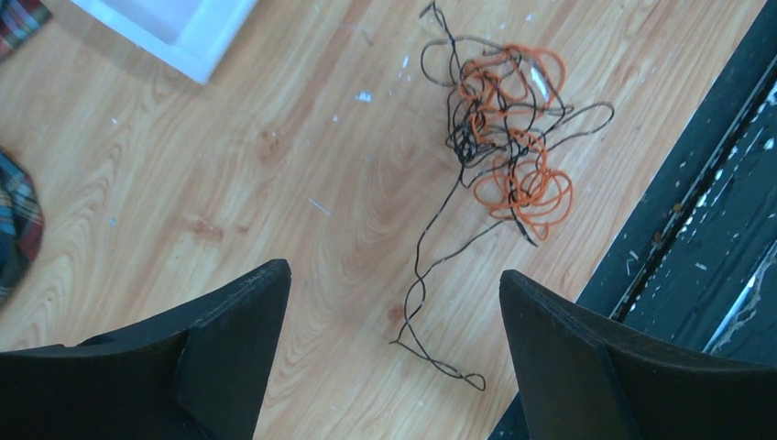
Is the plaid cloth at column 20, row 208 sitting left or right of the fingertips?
Left
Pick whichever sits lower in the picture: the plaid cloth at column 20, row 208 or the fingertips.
The fingertips
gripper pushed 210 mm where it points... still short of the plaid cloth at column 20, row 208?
No
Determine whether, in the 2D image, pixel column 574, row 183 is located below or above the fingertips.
Above
